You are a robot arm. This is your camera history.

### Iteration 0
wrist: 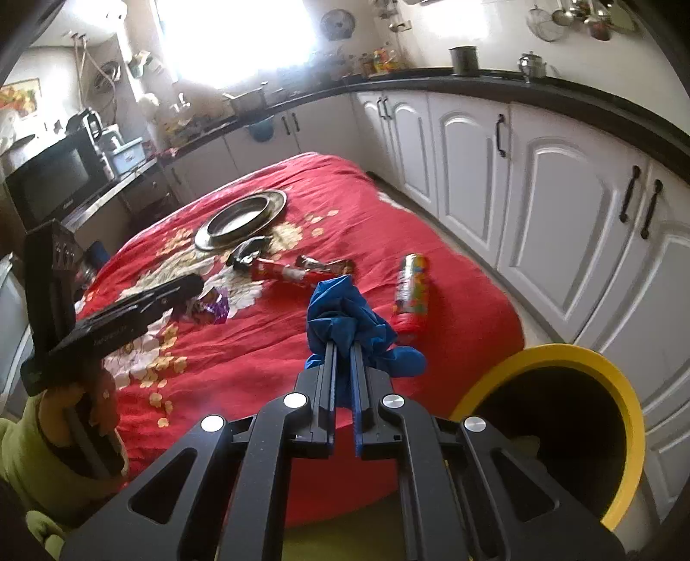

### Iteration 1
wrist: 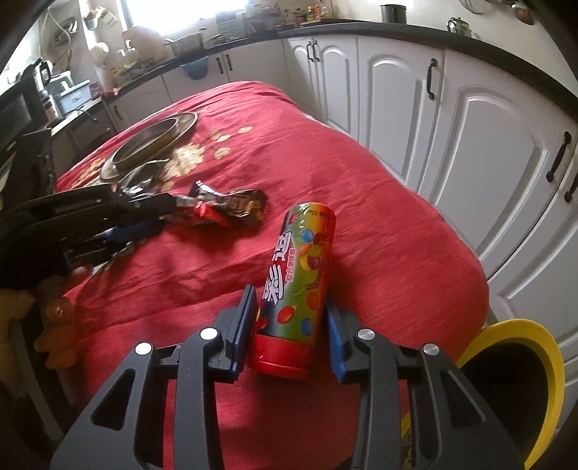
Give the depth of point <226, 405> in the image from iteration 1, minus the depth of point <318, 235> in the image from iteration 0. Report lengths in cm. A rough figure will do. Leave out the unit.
-29
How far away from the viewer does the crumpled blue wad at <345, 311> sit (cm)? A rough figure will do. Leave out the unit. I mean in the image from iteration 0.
13
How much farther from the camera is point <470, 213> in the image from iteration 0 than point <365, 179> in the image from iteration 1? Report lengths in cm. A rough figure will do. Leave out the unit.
71
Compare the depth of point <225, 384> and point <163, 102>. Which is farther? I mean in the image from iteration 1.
point <163, 102>
